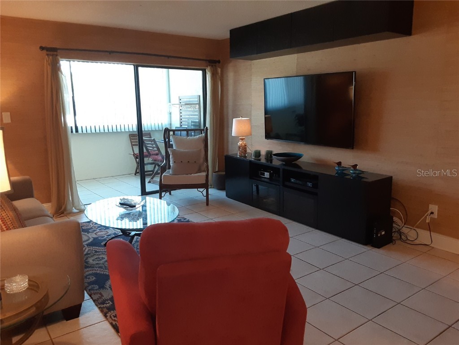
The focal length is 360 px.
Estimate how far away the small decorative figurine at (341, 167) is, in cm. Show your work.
Edge pixels: (335, 167), (351, 167)
Actual size ≈ 17.7 cm
Size in the image = 351 - 335 = 16 px
Depth = focal length × actual size / size in the image = 360 × 17.7 / 16 = 398.2 cm
